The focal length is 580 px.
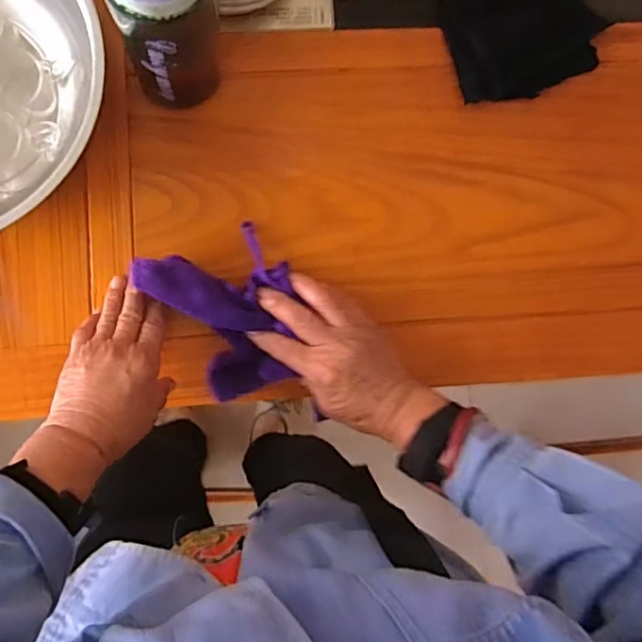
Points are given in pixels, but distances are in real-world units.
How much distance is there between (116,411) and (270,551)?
14.9 centimetres

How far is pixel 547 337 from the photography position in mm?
588

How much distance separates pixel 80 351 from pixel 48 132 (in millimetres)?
191

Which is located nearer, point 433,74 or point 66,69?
point 66,69

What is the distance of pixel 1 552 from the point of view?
33.8cm

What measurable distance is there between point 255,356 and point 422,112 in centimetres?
27.9

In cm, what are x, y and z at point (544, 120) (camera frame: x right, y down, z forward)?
(21.8, -20.0, 56.8)

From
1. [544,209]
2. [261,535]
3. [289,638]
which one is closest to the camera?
[289,638]

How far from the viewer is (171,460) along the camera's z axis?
94.4cm

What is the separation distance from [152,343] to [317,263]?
168mm

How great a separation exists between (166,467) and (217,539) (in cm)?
47.9

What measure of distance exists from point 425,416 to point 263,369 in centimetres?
14.1

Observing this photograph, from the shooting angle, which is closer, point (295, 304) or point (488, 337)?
point (295, 304)

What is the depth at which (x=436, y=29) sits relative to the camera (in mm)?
546

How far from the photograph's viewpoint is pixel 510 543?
43.1 cm

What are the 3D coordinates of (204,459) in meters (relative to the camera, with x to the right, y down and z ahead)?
(-0.218, 0.248, 1.082)

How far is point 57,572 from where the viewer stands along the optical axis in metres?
0.365

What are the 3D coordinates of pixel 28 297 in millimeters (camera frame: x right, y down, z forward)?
(-264, -22, 497)

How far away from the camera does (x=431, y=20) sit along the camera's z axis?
547mm

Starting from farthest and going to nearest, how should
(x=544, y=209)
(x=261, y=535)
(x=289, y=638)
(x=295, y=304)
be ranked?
1. (x=544, y=209)
2. (x=295, y=304)
3. (x=261, y=535)
4. (x=289, y=638)

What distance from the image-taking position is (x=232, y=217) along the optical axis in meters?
0.521

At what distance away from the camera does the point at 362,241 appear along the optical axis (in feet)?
1.772

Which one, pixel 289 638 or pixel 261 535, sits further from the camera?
pixel 261 535
